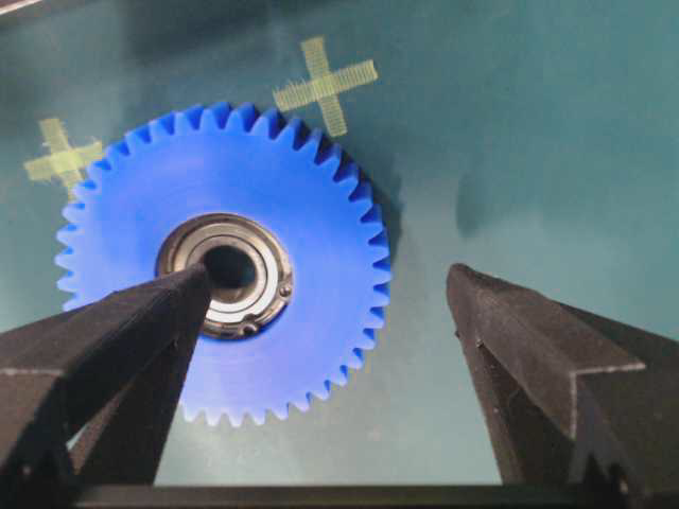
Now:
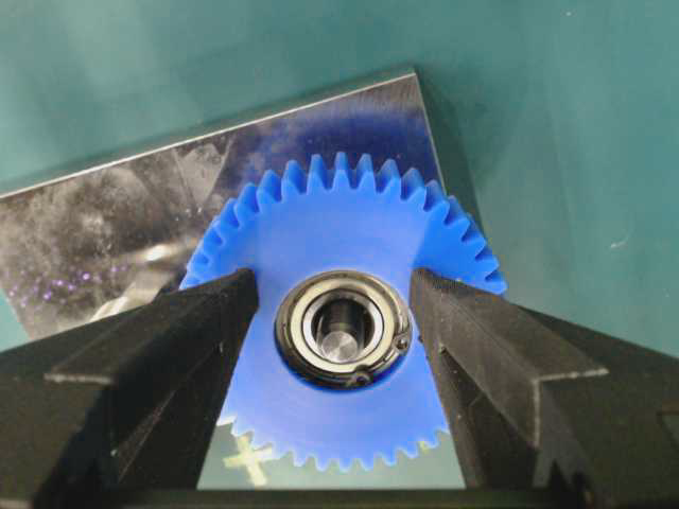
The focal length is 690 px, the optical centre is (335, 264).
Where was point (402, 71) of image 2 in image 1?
out of view
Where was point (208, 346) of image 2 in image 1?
on the gripper
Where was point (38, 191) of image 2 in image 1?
out of view
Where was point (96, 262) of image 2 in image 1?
out of view
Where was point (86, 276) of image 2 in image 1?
out of view
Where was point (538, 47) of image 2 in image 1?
out of view
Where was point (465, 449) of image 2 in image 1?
on the gripper
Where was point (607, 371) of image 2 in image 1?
on the gripper
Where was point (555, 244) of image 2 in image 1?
out of view
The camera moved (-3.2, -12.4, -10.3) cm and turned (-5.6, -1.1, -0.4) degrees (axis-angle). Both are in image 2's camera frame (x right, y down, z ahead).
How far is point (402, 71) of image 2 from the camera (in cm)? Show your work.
In image 1: out of view, so can't triangulate
Depth ≈ 20.6 cm
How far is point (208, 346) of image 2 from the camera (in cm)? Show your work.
In image 1: it moves with the camera, so can't triangulate
Depth ≈ 12.4 cm
